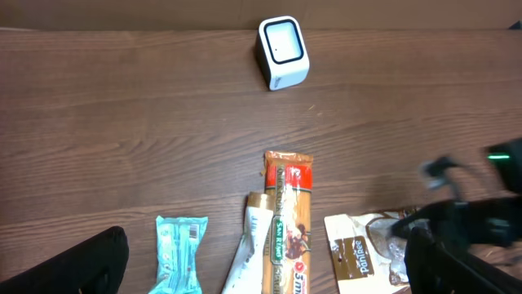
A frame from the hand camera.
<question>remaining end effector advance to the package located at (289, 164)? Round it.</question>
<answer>0.37 m.</answer>
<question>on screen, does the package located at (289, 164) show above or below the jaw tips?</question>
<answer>Above.</answer>
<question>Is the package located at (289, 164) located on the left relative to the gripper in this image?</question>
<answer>Nope.</answer>
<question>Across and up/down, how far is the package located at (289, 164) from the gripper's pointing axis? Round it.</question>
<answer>0.05 m to the right and 0.18 m down.</answer>
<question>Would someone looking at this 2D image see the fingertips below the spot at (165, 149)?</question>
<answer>Yep.</answer>
